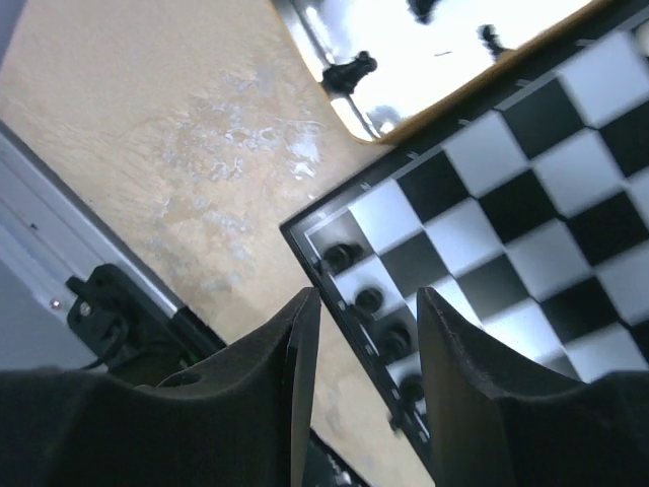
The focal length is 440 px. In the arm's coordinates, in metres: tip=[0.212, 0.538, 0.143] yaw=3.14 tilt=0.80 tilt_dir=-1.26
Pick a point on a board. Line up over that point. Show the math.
Board: at (562, 207)
Where the gripper would land: (424, 253)
Gap right in the image ≈ 0.070 m
Gap up in the image ≈ 0.026 m
Image right, in the arm's axes = (cos(yaw), sin(yaw)) = (cos(3.14), sin(3.14)) = (-1.000, 0.002)
Image up, in the arm's axes = (-sin(yaw), cos(yaw)) = (-0.002, -1.000)
Move = gap right * image right + gap up * image up = 0.070 * (-1.000, 0.002) + 0.026 * (-0.002, -1.000) = (-0.070, -0.026) m
Target = tip + move = (0.212, 0.538) + (-0.070, -0.026) = (0.142, 0.512) m
Distance to move = sqrt((-0.070)^2 + (-0.026)^2) = 0.075 m
Lined up already (within 0.02 m)? 0.075 >= 0.02, so no
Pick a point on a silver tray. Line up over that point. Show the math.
Silver tray: at (431, 55)
Where the gripper would land: (424, 253)
Gap right in the image ≈ 0.001 m
Gap up in the image ≈ 0.107 m
Image right, in the arm's axes = (cos(yaw), sin(yaw)) = (cos(3.14), sin(3.14)) = (-1.000, 0.002)
Image up, in the arm's axes = (-sin(yaw), cos(yaw)) = (-0.002, -1.000)
Move = gap right * image right + gap up * image up = 0.001 * (-1.000, 0.002) + 0.107 * (-0.002, -1.000) = (-0.001, -0.107) m
Target = tip + move = (0.212, 0.538) + (-0.001, -0.107) = (0.211, 0.431) m
Distance to move = sqrt((-0.001)^2 + (-0.107)^2) = 0.107 m
Lined up already (within 0.02 m)? 0.107 >= 0.02, so no
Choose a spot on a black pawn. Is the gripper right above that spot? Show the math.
Black pawn: at (344, 75)
Where the gripper would land: (424, 253)
Gap right in the image ≈ -0.045 m
Gap up in the image ≈ 0.097 m
Image right, in the arm's axes = (cos(yaw), sin(yaw)) = (cos(3.14), sin(3.14)) = (-1.000, 0.002)
Image up, in the arm's axes = (-sin(yaw), cos(yaw)) = (-0.002, -1.000)
Move = gap right * image right + gap up * image up = -0.045 * (-1.000, 0.002) + 0.097 * (-0.002, -1.000) = (0.045, -0.097) m
Target = tip + move = (0.212, 0.538) + (0.045, -0.097) = (0.257, 0.441) m
Distance to move = sqrt(0.045^2 + (-0.097)^2) = 0.107 m
Lined up (within 0.02 m)? 0.107 >= 0.02, so no
